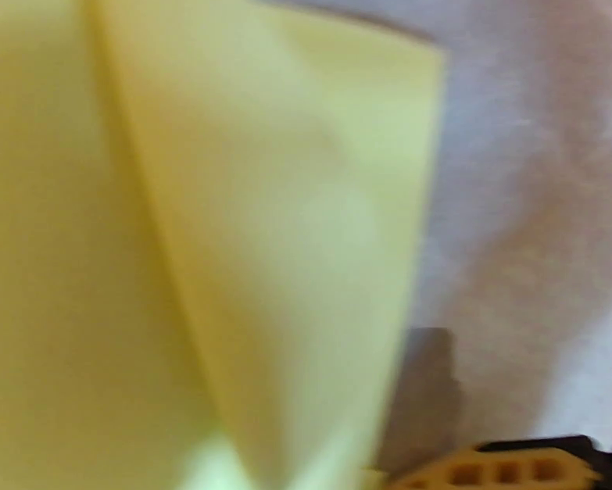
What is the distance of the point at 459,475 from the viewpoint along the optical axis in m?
0.137

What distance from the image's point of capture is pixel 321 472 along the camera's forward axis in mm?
121

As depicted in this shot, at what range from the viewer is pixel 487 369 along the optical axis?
15.4cm

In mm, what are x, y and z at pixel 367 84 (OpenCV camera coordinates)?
(13, -33, 105)

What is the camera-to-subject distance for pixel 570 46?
14.8 cm

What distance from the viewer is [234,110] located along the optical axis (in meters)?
0.089

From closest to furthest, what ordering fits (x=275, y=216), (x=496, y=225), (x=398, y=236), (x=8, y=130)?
1. (x=8, y=130)
2. (x=275, y=216)
3. (x=398, y=236)
4. (x=496, y=225)

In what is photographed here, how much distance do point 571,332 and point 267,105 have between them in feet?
0.514

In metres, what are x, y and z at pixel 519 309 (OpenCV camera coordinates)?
(0.069, 0.020, 0.157)

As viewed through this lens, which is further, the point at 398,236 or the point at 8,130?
the point at 398,236

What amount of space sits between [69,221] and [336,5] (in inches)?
2.56

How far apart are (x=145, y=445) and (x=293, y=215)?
0.053 meters

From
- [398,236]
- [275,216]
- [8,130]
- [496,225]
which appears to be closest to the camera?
[8,130]

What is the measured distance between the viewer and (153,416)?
9.4cm

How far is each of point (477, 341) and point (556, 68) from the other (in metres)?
0.088

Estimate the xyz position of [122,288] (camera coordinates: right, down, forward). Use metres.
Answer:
(-0.031, 0.007, 0.086)

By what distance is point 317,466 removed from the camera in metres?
0.119

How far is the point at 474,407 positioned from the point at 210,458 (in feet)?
0.298

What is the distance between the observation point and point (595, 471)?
4.73 inches

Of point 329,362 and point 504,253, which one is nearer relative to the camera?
point 329,362

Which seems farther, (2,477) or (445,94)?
(445,94)

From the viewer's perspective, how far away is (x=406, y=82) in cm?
11.1

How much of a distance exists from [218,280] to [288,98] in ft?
0.118
